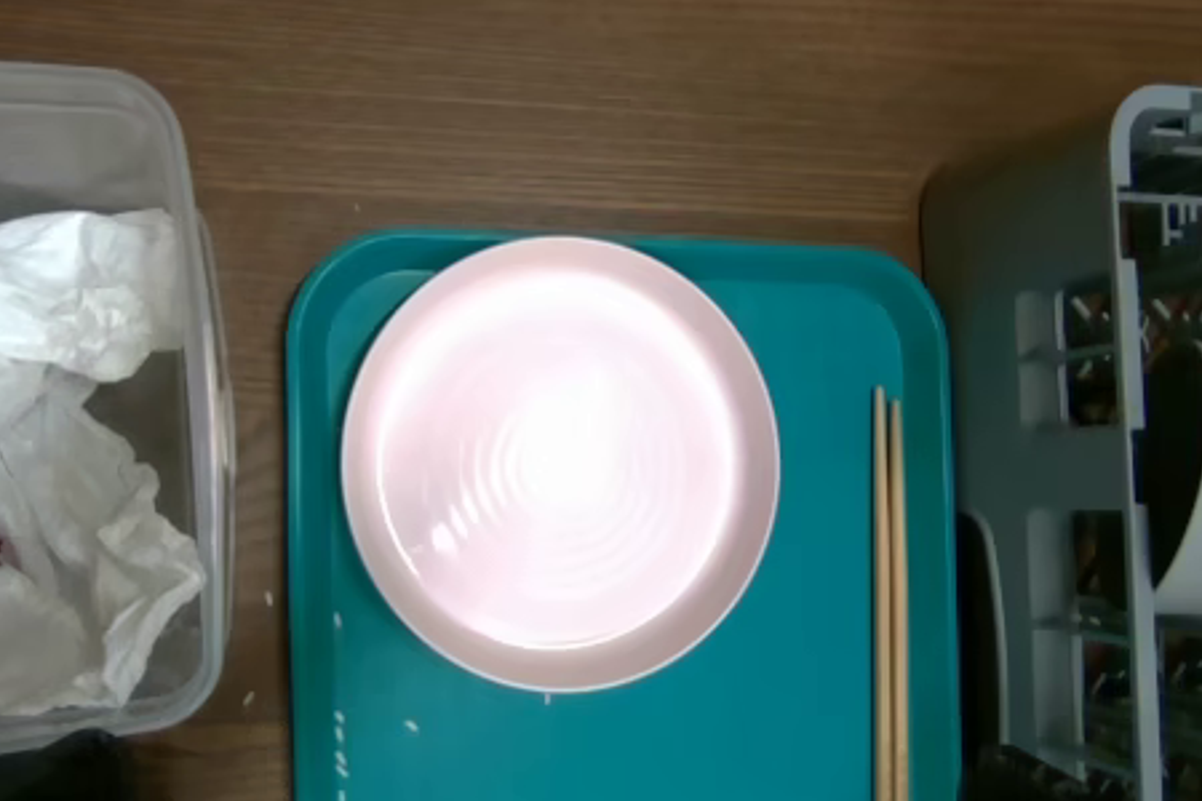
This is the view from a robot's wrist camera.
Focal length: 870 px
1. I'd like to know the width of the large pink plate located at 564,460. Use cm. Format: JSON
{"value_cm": 18.7}
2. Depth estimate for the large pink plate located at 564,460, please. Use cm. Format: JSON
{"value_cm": 37.7}
